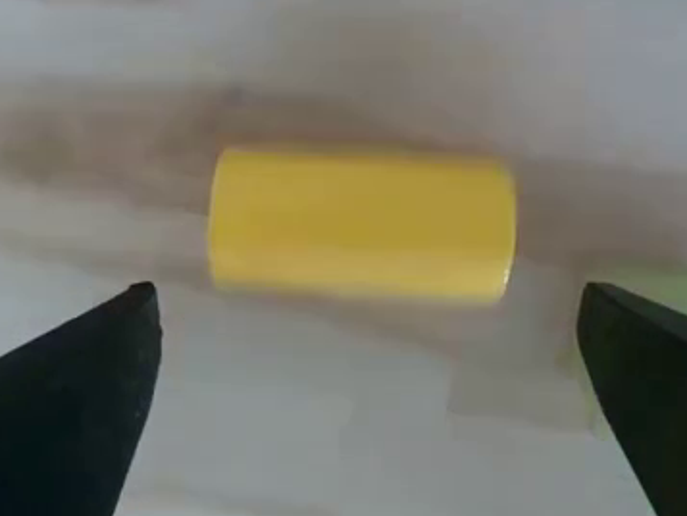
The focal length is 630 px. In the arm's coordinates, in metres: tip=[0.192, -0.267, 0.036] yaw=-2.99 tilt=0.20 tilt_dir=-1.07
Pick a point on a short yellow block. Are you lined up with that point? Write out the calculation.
Short yellow block: pixel (362, 222)
Where the gripper would land: (371, 285)
Error right in the image ≈ -0.002 m
Error up in the image ≈ 0.013 m
Image right, in the arm's axes = (cos(yaw), sin(yaw)) = (cos(-2.99), sin(-2.99)) = (-0.989, -0.151)
Image up, in the arm's axes = (-sin(yaw), cos(yaw)) = (0.151, -0.989)
Move = error right × image right + error up × image up = -0.002 × (-0.989, -0.151) + 0.013 × (0.151, -0.989) = (0.004, -0.013) m
Goal = tip + move = (0.192, -0.267) + (0.004, -0.013) = (0.196, -0.280) m
Length of the move = √(0.004² + (-0.013)²) = 0.014 m
Lined up (within 0.02 m)? 0.014 < 0.02, so yes
